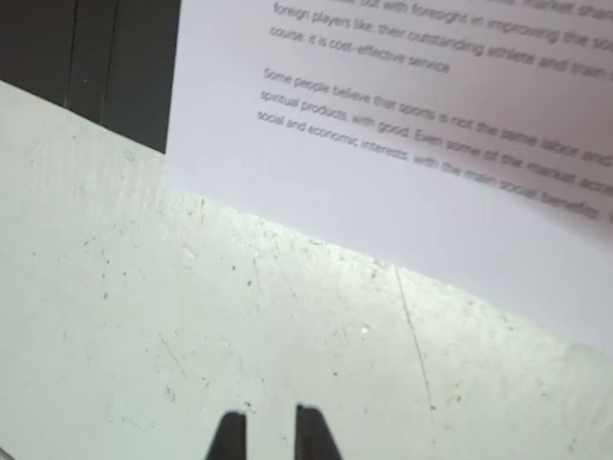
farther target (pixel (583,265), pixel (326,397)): pixel (326,397)
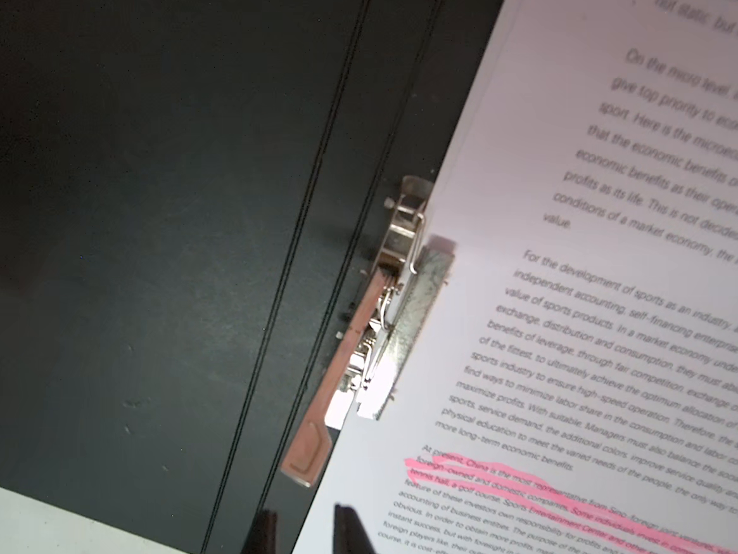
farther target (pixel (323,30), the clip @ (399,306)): clip @ (399,306)
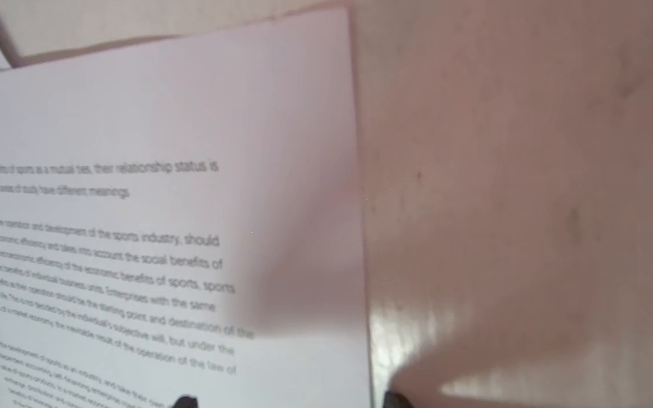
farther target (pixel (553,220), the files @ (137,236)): files @ (137,236)
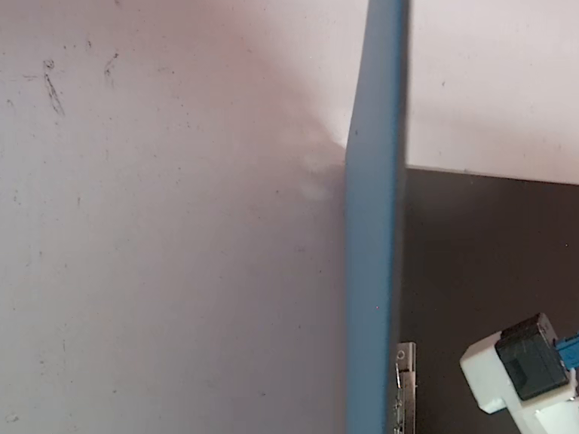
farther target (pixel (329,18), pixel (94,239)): pixel (329,18)
